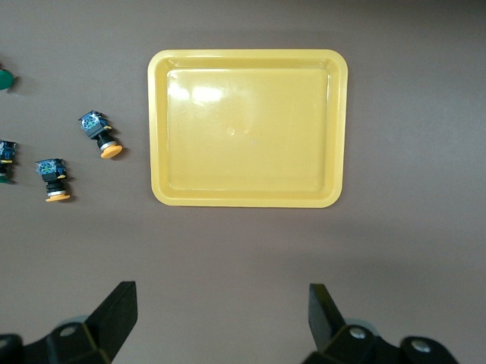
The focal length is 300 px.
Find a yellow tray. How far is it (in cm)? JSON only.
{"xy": [248, 128], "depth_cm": 52.7}
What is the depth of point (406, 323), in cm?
56.5
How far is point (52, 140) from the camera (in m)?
0.546
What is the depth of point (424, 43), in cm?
49.6
